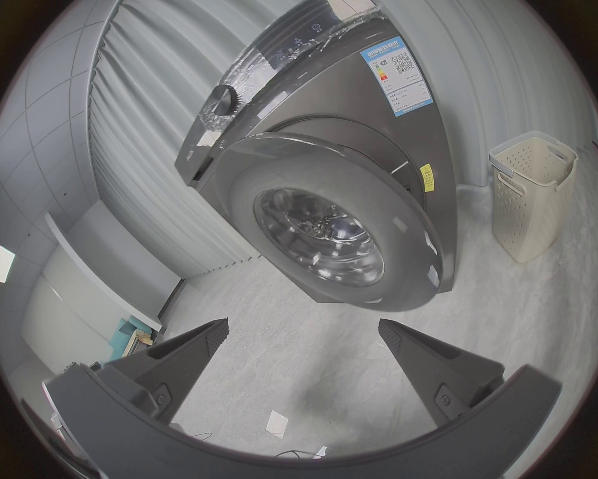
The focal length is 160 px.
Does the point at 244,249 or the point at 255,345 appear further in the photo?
the point at 244,249

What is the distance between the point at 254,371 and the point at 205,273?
2.322 m

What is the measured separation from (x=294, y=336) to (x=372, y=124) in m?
0.864

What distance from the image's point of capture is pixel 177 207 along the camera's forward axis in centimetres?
140.0

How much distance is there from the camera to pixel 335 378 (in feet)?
1.592

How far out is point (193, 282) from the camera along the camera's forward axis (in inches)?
108.20

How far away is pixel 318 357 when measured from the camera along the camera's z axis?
58.6 cm

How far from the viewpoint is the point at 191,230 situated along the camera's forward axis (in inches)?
64.34

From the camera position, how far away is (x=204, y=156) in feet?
1.071

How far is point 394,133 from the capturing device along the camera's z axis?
20.6 centimetres

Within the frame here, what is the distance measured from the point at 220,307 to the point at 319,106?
1.701 m

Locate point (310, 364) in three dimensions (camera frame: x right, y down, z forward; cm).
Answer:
(4.8, 53.6, 58.2)

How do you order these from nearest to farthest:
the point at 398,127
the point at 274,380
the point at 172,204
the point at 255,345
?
1. the point at 398,127
2. the point at 274,380
3. the point at 255,345
4. the point at 172,204

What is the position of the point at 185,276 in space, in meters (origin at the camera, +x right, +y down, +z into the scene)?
(-2.554, 0.845, 3.104)

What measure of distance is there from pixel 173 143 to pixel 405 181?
139.0cm

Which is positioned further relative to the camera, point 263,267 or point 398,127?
point 263,267

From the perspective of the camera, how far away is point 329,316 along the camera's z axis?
704 millimetres

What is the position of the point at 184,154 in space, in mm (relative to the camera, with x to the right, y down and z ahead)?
(-311, -226, 349)

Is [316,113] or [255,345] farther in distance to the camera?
[255,345]

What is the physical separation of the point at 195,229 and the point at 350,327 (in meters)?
1.734

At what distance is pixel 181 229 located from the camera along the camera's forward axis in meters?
1.690

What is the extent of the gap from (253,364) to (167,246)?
8.236ft

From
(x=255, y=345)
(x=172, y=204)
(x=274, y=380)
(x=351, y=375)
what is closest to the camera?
(x=351, y=375)
